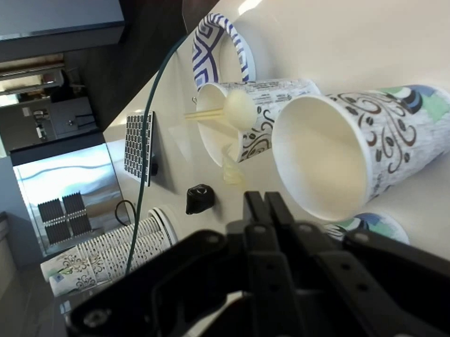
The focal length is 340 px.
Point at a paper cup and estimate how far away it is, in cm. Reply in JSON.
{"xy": [357, 138], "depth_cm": 19.3}
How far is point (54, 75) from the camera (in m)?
6.777
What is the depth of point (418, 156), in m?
0.225
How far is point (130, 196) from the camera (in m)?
1.686
